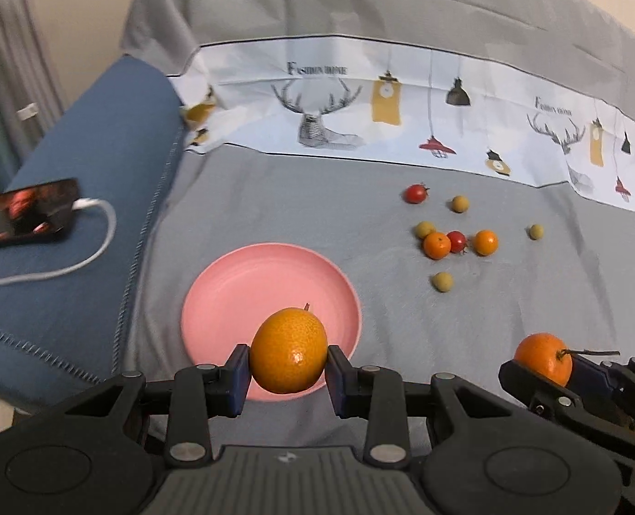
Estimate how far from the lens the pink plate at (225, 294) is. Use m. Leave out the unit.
0.394

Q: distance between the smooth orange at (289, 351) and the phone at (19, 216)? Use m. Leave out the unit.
0.313

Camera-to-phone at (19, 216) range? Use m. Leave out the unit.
0.240

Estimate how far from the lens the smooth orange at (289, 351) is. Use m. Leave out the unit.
0.129

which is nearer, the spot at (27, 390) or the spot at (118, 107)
spot at (27, 390)

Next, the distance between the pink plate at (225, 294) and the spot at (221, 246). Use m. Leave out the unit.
0.078

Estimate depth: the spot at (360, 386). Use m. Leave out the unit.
0.103

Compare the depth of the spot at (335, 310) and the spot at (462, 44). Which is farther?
spot at (462, 44)

